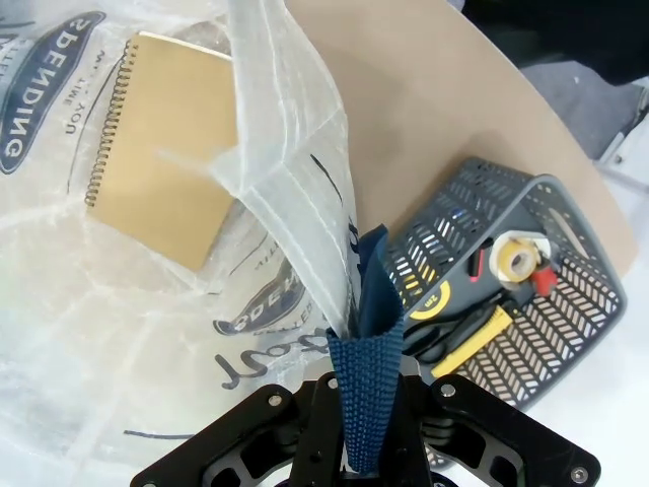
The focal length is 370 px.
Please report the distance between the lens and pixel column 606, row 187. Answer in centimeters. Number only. 35.2
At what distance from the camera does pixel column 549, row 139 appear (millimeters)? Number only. 339
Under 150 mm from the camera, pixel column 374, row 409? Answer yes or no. Yes.
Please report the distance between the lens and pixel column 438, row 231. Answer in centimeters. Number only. 29.2
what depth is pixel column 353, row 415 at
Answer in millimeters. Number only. 87
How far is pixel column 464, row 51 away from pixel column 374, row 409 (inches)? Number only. 14.0
